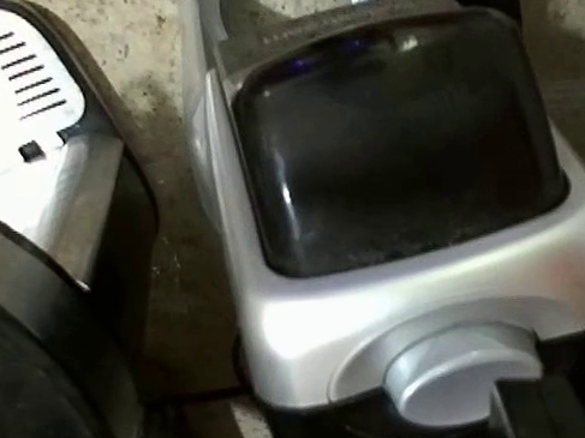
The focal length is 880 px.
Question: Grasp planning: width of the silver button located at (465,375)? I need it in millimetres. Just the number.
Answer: 25

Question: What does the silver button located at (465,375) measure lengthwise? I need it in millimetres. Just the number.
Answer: 38

